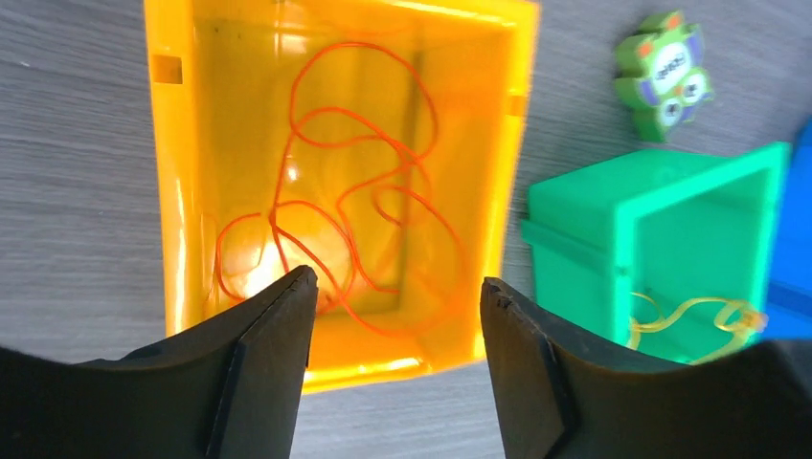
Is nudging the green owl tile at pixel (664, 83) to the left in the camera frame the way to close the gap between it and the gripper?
Yes

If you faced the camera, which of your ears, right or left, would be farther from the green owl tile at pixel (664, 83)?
Right

